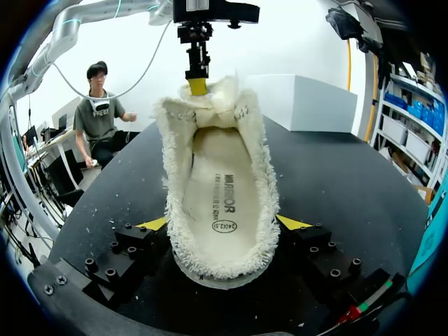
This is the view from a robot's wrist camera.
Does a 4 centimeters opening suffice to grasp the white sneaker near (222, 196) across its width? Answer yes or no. No
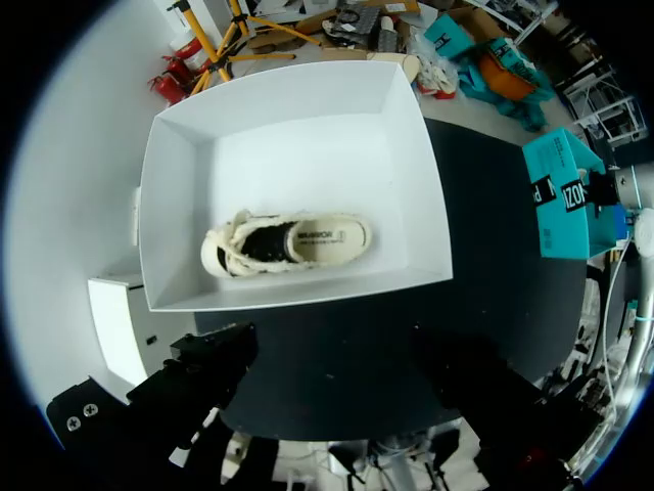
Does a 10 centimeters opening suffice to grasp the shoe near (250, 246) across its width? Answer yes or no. Yes
